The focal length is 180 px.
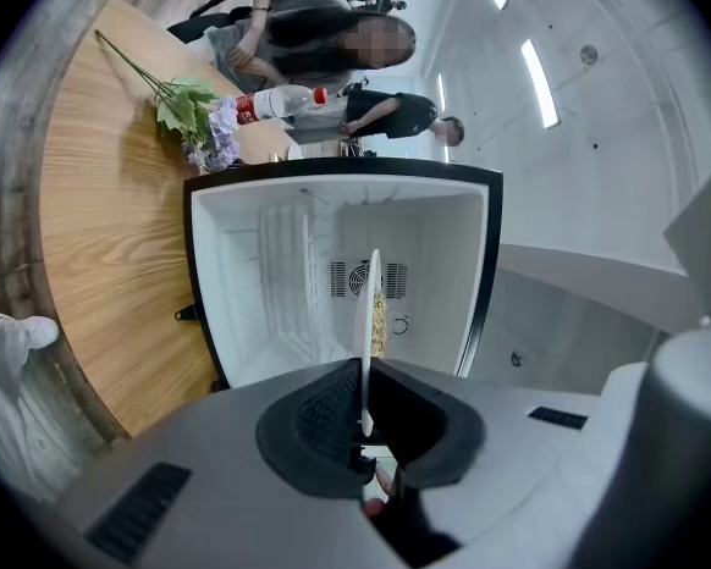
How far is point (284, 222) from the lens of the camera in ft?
1.230

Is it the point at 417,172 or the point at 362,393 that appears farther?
the point at 417,172

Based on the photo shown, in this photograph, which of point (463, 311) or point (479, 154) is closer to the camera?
point (463, 311)

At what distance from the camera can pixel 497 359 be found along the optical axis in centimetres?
261.2

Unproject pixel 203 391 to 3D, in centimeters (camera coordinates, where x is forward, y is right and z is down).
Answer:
(29.3, -31.3, 22.7)

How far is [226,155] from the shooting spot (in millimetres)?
213

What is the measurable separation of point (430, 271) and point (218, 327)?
41.3 centimetres

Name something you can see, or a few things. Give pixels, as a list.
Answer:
- plate (368,332)

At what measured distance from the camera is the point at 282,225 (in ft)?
1.236

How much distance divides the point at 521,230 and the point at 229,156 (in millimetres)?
3669

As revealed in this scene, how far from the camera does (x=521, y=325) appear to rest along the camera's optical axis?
2211 millimetres

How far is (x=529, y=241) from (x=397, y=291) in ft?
10.559

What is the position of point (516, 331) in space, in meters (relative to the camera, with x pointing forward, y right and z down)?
(2.296, 2.488, 0.775)

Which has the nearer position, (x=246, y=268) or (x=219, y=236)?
(x=219, y=236)

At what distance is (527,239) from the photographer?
7.301 feet

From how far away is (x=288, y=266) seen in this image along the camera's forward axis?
404 mm

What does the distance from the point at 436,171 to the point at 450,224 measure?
103 mm

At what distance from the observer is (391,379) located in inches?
3.30
